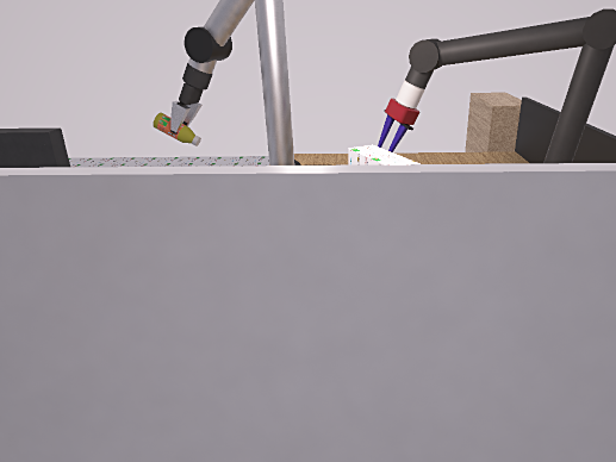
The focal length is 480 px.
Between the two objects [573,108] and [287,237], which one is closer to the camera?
[287,237]

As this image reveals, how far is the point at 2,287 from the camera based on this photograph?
40.3cm

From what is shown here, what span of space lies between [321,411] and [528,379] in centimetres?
18.2

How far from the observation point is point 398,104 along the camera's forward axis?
112.8 cm

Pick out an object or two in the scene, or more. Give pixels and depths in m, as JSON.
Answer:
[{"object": "bottle", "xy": [181, 132], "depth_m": 1.435}]

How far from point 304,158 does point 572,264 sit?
1758 millimetres

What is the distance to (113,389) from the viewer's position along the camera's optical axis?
1.438 feet

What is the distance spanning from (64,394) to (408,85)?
0.940 m

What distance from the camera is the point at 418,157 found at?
2018 millimetres

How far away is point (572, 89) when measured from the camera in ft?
3.043

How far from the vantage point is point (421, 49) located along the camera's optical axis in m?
1.055

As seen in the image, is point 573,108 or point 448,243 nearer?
point 448,243

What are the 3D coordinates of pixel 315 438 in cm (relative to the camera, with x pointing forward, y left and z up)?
(44.3, -0.7, -19.3)

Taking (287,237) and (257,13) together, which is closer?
(287,237)

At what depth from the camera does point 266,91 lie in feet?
4.128

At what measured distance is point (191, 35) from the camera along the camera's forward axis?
4.267 ft

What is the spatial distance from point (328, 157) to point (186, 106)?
2.649ft

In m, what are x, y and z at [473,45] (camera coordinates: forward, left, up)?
(1.001, -0.355, 0.396)
